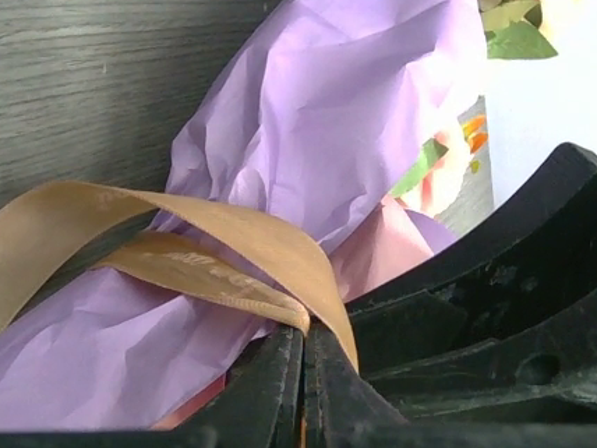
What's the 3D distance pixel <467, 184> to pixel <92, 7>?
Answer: 434 millimeters
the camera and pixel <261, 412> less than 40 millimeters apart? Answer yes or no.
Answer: no
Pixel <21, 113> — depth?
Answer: 198 millimeters
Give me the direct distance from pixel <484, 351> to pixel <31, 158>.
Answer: 154 millimeters
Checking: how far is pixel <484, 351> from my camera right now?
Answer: 141 millimeters
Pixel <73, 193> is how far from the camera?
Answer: 188 millimeters
